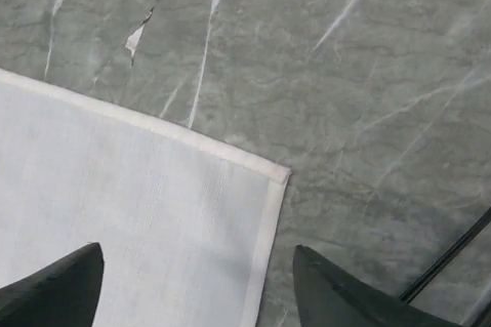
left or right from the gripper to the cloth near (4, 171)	Left
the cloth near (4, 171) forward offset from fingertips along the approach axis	4 in
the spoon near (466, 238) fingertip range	6 in
